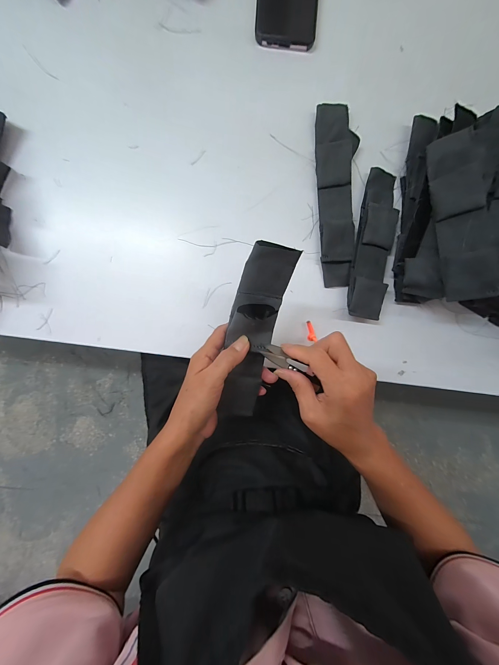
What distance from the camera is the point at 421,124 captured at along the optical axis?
0.330 m

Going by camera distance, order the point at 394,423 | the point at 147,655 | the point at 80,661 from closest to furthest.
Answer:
the point at 147,655
the point at 80,661
the point at 394,423

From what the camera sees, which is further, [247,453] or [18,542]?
[18,542]

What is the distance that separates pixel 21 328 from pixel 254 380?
329mm

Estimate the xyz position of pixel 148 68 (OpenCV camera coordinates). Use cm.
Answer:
(-12.9, -33.9, 32.2)

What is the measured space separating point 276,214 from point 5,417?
5.152 feet

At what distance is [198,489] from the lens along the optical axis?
0.317m

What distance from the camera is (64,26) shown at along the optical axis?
12.68 inches

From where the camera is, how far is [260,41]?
33.1 cm

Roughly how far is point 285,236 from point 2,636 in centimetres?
45.2

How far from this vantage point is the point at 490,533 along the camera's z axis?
4.073 feet

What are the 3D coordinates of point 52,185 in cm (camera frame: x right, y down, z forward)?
(-25.9, -19.3, 33.0)

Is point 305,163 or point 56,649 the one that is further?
point 305,163

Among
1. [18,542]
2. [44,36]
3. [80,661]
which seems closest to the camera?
[80,661]

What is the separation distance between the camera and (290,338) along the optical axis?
35.6cm

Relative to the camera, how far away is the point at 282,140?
340mm

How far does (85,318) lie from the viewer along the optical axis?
0.345 metres

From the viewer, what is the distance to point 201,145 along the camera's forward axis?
0.335m

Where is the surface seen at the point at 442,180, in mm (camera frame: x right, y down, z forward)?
(230, -181, 299)

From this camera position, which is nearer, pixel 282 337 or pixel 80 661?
pixel 80 661

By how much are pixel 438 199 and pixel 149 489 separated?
44.6 cm

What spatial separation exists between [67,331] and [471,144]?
546 millimetres

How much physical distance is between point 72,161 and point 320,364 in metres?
0.399
